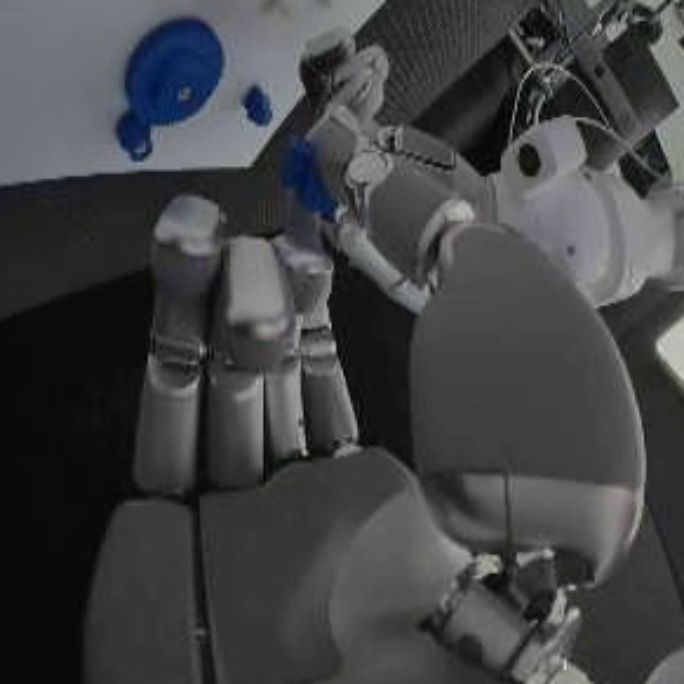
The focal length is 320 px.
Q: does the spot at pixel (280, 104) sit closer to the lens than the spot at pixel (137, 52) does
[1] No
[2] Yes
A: [1] No
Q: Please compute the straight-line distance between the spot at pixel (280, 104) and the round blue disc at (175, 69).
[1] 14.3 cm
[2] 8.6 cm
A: [1] 14.3 cm
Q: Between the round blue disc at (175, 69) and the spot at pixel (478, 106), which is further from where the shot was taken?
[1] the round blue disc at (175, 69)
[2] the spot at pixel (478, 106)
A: [2] the spot at pixel (478, 106)
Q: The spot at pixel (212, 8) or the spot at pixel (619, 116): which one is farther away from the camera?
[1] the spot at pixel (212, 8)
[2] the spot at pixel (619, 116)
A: [2] the spot at pixel (619, 116)
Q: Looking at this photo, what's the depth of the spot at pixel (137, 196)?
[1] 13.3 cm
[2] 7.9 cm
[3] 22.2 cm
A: [3] 22.2 cm
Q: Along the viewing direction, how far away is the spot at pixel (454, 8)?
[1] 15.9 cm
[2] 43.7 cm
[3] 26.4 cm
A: [3] 26.4 cm
